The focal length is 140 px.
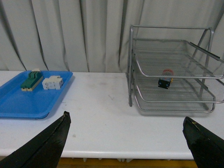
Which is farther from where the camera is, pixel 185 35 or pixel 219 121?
pixel 185 35

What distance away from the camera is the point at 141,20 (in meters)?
0.594

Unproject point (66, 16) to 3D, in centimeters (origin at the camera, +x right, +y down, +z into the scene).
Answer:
(-19.0, -29.2, 58.3)

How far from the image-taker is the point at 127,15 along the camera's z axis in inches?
22.95

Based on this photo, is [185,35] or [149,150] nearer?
[149,150]

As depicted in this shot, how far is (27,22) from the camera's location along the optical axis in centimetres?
60.4

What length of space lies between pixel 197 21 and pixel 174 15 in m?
0.105

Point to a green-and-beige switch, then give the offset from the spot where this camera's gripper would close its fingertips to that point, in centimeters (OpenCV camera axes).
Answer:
[31, 79], offset (-36.4, -4.8, 51.2)

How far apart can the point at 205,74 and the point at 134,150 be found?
1.194 feet

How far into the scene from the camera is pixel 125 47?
2.173ft

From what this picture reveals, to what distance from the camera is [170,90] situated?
60.3cm

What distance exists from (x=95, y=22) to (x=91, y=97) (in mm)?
321

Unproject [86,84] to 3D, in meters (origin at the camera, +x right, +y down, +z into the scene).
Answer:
(-0.115, -0.007, 0.647)

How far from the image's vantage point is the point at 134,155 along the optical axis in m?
0.350

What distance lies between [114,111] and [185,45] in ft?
1.520

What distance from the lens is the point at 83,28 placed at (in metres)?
0.628

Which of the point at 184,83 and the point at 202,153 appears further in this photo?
the point at 184,83

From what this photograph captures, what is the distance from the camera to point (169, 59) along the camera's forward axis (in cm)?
68.9
